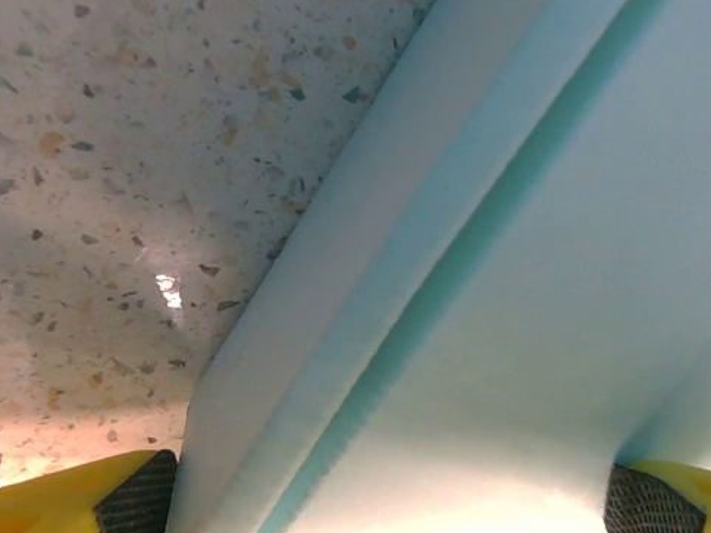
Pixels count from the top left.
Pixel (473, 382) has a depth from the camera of 7.5 cm.
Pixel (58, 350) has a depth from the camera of 9.8 cm.
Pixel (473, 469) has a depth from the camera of 8.3 cm.
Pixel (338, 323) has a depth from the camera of 6.3 cm.
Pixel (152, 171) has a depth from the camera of 8.8 cm.
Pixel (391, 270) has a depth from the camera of 6.1 cm.
